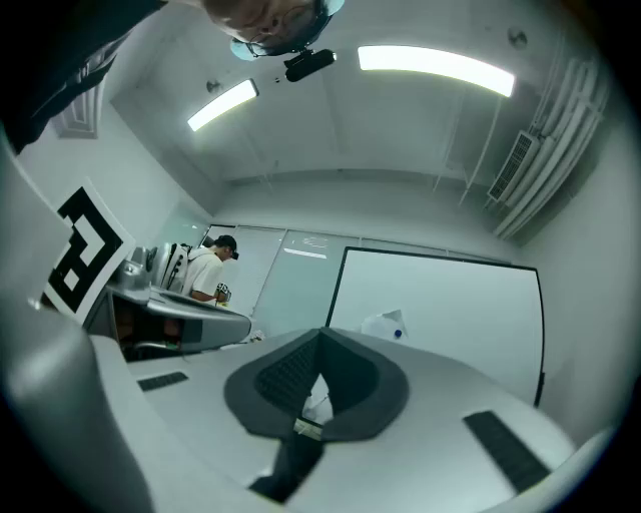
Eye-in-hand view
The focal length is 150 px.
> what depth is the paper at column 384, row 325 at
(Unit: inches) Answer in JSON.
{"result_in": 22.8}
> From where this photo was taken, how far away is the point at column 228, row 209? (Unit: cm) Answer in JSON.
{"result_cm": 280.1}
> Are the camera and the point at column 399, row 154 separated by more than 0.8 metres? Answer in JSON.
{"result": true}
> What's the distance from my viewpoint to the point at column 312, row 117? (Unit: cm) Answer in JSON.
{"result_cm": 149.2}
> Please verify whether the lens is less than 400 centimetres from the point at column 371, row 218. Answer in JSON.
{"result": true}
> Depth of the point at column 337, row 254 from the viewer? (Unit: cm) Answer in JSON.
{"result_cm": 182.0}
